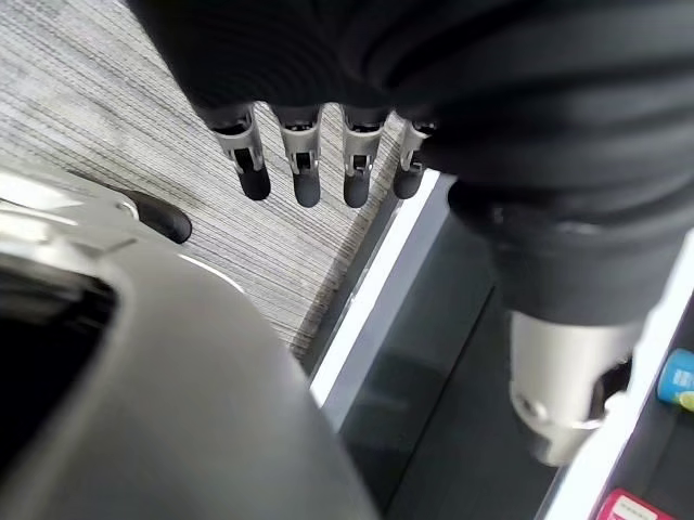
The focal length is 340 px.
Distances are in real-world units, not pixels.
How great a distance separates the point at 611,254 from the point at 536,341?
20 mm

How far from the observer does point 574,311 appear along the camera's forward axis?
5.4cm

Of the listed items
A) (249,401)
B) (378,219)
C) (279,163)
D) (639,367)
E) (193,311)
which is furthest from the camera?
(378,219)

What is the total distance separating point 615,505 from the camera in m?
0.359

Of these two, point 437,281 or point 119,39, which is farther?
point 437,281

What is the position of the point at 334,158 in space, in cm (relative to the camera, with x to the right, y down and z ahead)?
(-3.4, -22.1, 61.9)

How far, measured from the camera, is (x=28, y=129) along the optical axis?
43.4 cm

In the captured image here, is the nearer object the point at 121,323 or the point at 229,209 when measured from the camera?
the point at 121,323

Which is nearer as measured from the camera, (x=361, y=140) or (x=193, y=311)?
(x=193, y=311)

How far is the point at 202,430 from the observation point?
2.40 inches

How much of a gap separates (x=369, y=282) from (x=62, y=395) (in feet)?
1.693

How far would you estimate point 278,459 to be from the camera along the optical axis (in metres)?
0.063

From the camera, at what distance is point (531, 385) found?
0.217ft

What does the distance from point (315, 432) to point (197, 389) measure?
0.027 meters

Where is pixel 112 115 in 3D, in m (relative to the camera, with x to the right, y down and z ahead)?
(-0.332, -0.227, 0.468)

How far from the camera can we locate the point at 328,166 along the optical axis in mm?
616

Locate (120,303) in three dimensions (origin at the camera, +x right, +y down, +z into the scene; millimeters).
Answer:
(-58, 6, 86)

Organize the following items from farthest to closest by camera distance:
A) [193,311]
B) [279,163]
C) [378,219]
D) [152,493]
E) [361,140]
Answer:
1. [378,219]
2. [279,163]
3. [361,140]
4. [193,311]
5. [152,493]

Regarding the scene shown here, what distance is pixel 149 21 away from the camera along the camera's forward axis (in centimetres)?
6.3

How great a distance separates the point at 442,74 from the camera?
0.047m

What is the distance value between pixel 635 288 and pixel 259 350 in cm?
8.2

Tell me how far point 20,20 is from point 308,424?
627 millimetres
